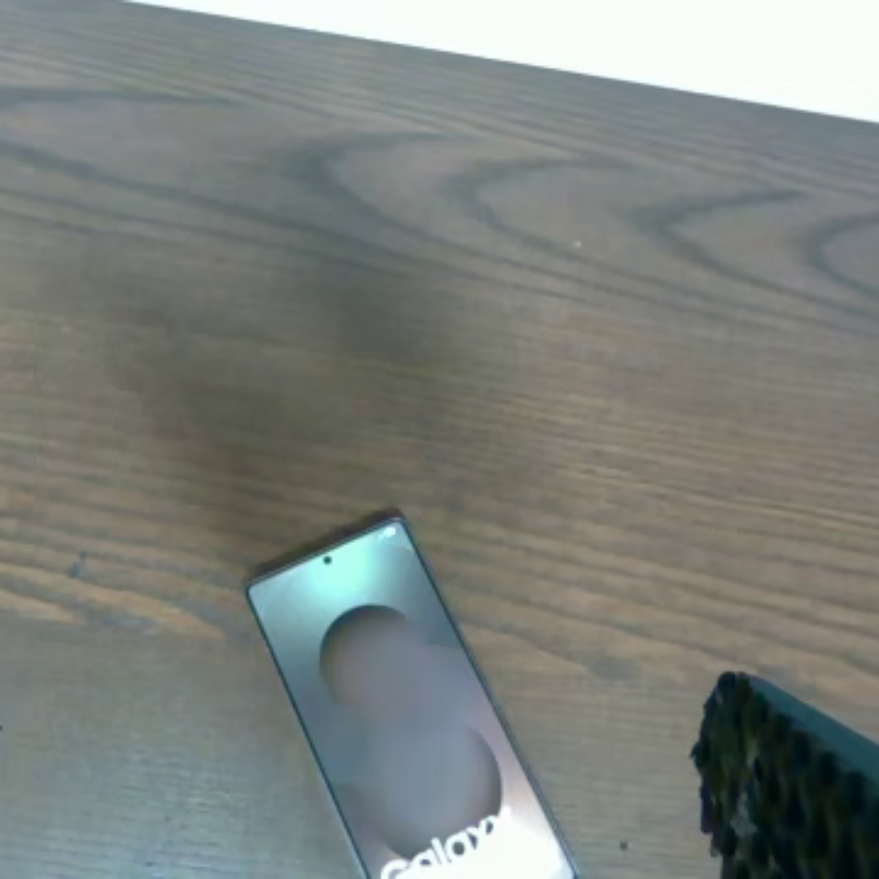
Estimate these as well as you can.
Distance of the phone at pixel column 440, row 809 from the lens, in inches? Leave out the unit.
12.4
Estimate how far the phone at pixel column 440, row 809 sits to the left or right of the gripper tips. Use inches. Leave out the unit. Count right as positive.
+1.4
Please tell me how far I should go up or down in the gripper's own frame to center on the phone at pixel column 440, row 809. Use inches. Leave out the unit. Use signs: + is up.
-7.9
